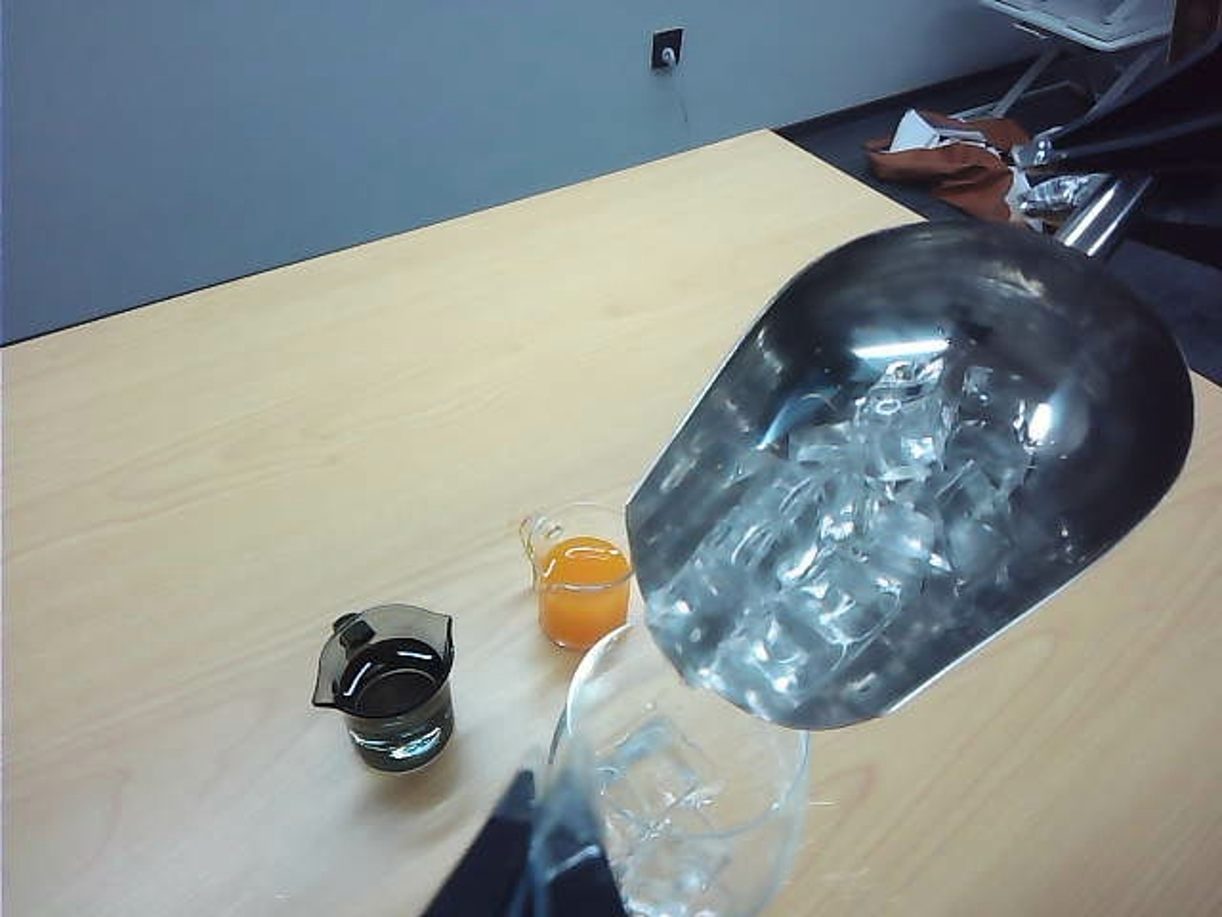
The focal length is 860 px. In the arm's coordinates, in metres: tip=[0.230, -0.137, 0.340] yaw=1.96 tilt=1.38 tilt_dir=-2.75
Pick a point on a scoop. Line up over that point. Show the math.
Scoop: pixel (1003, 300)
Where the gripper would land: below the image
Gap right in the image: about 0.117 m
Gap up in the image: about 0.181 m
Image right, in the arm's axes = (cos(yaw), sin(yaw)) = (cos(1.96), sin(1.96)) = (-0.379, 0.925)
Image up, in the arm's axes = (-sin(yaw), cos(yaw)) = (-0.925, -0.379)
Move = gap right * image right + gap up * image up = 0.117 * (-0.379, 0.925) + 0.181 * (-0.925, -0.379) = (-0.212, 0.040) m
Target = tip + move = (0.230, -0.137) + (-0.212, 0.040) = (0.018, -0.097) m
Distance to move = sqrt((-0.212)^2 + 0.040^2) = 0.216 m
Already lined up (within 0.02 m)? 0.216 >= 0.02, so no
